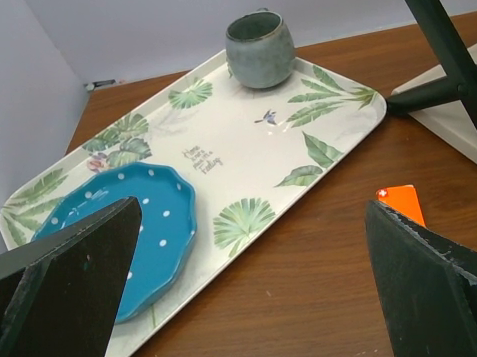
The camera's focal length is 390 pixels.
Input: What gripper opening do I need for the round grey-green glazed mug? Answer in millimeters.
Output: Just about 94 mm.
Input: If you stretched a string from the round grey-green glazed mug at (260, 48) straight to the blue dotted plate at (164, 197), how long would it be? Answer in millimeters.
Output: About 223 mm.
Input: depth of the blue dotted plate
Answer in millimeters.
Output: 445 mm, roughly.
